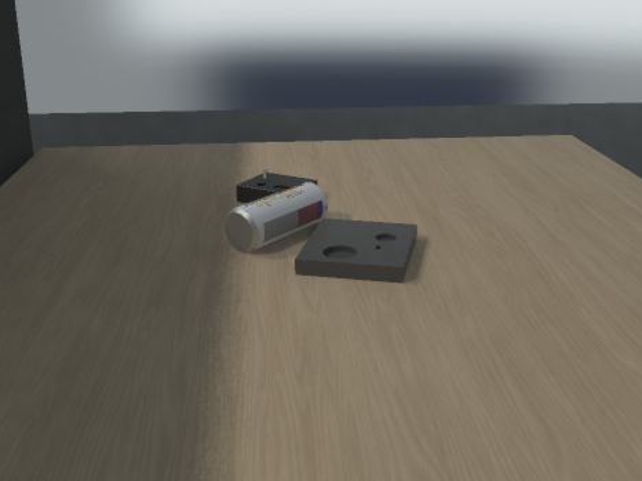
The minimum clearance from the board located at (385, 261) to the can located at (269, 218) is 9 millimeters.
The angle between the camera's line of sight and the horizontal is 22°.
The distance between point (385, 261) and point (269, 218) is 153 millimeters.
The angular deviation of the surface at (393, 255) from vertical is 90°.
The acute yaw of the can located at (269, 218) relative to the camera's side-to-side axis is 51°.
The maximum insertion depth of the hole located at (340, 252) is 7 millimeters.
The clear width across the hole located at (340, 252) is 38 millimeters.
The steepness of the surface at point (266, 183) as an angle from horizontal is 3°.
